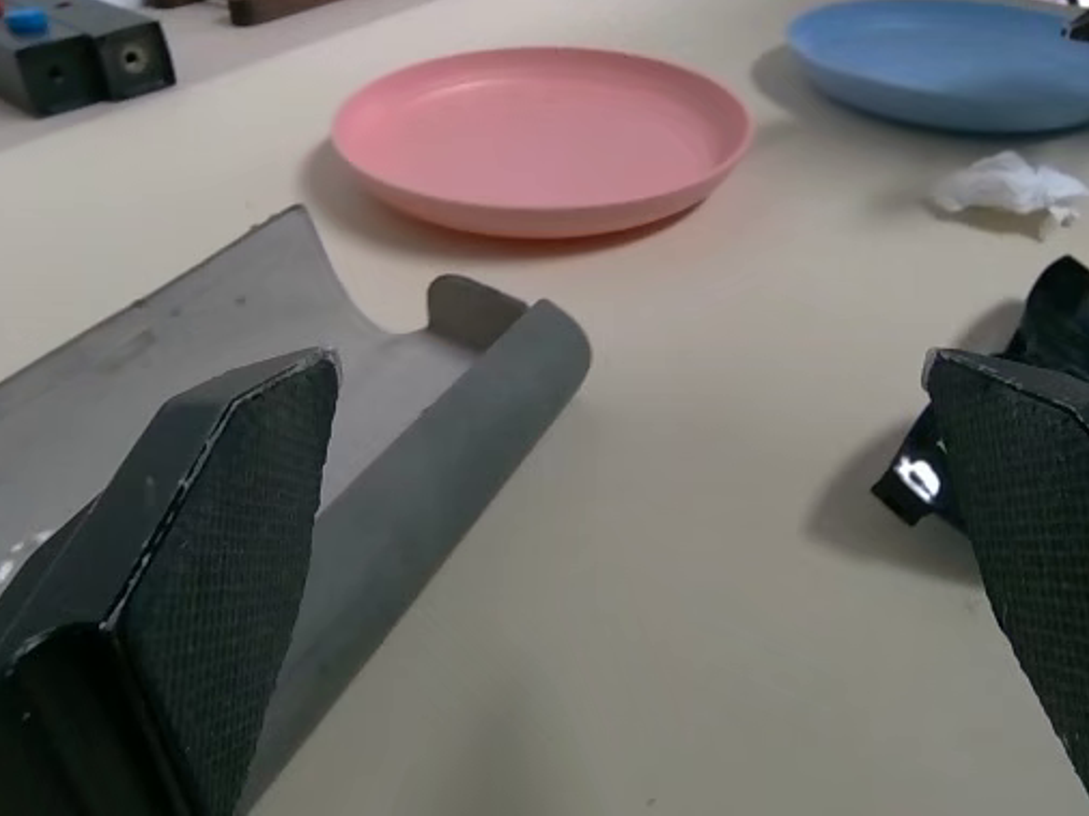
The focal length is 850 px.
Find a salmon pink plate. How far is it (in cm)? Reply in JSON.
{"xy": [515, 143], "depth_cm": 41.4}
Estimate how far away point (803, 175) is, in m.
0.386
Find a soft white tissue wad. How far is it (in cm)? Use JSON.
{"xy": [1001, 181], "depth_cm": 34.5}
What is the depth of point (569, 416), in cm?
25.2
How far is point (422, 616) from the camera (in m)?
0.196
